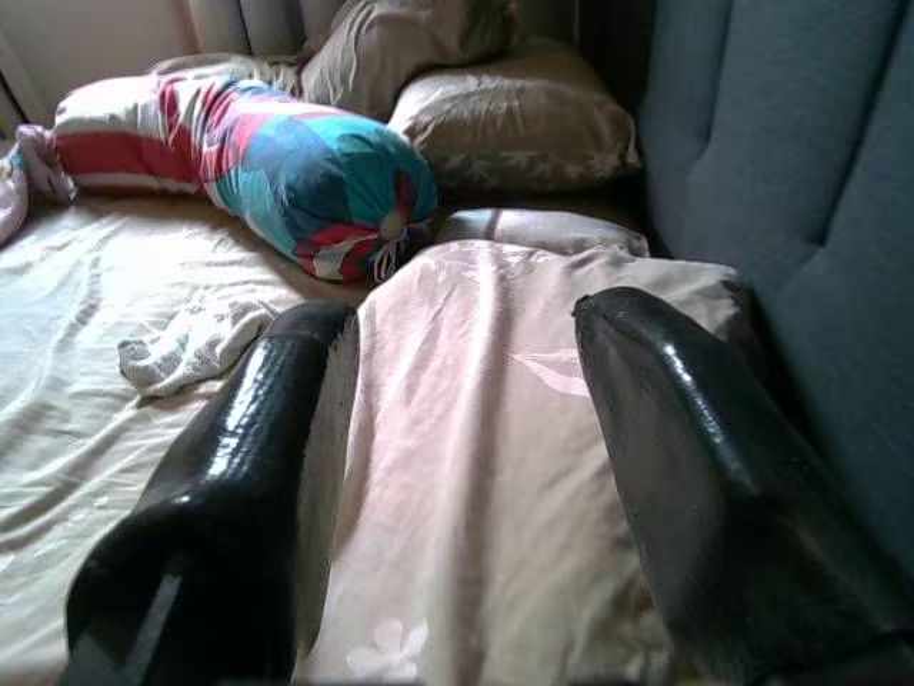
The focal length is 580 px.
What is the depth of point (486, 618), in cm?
25.9
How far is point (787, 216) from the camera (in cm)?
46.6
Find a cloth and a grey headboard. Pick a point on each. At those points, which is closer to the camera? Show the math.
Cloth: at (207, 336), depth: about 67.8 cm
Grey headboard: at (776, 107), depth: about 47.7 cm
Comparison: 47.7 < 67.8
Answer: grey headboard
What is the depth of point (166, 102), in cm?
95.9
